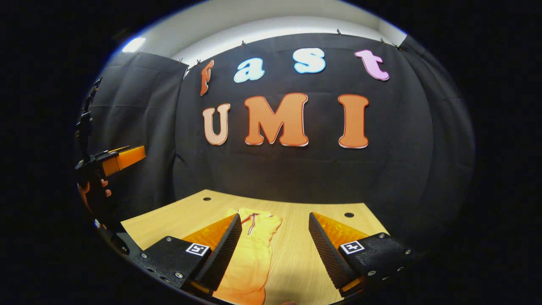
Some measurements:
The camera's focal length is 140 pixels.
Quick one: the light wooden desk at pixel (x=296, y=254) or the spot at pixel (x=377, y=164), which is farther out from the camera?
spot at pixel (x=377, y=164)

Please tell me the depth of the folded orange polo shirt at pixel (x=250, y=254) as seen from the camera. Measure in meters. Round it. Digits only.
0.32

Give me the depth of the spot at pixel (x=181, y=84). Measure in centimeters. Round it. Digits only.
88

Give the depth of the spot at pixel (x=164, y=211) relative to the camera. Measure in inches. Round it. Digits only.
19

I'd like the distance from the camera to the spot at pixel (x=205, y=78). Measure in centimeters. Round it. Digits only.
87

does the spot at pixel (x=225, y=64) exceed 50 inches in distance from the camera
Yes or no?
no

